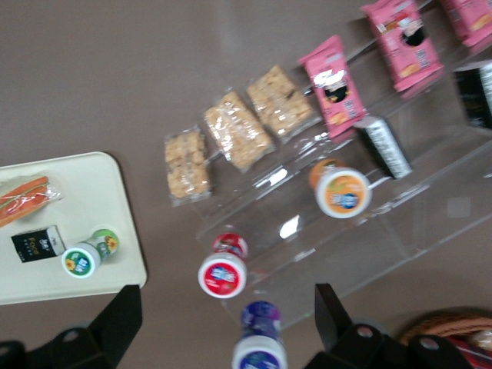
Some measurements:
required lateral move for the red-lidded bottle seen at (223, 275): left
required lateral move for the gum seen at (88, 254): left
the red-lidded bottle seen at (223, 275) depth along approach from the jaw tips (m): 0.189
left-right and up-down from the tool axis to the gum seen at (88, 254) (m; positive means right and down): (-0.244, 0.094)
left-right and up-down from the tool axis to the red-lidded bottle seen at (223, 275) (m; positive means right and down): (-0.022, 0.079)
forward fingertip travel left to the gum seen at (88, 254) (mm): 294
